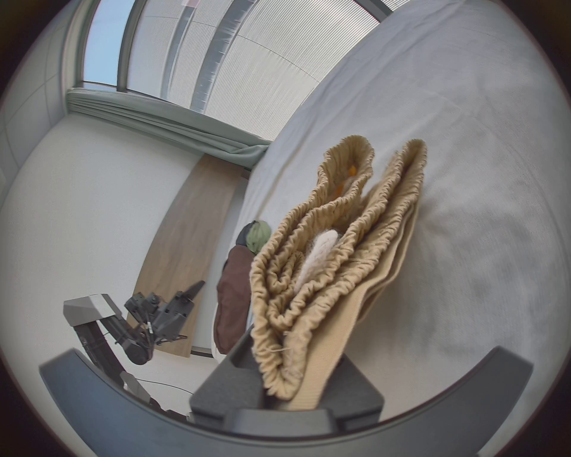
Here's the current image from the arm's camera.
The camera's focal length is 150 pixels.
Estimate depth: the spot at pixel (388, 353). (Unit: cm)
Answer:
11.1
I'm trying to figure out how much farther back the spot at pixel (256, 151) is than the spot at pixel (169, 188). Any idea in cm?
Answer:
19.6
Looking from the camera, how much further away is the spot at pixel (192, 326) than the spot at pixel (299, 165) in cm?
Answer:
21.8
If you stretched a string from the spot at pixel (256, 151) straight to the spot at pixel (365, 321), how long would it be in cm?
Answer:
128.1
What depth would a depth sensor at the camera report for the spot at pixel (365, 321) in cm?
Answer:
15.0
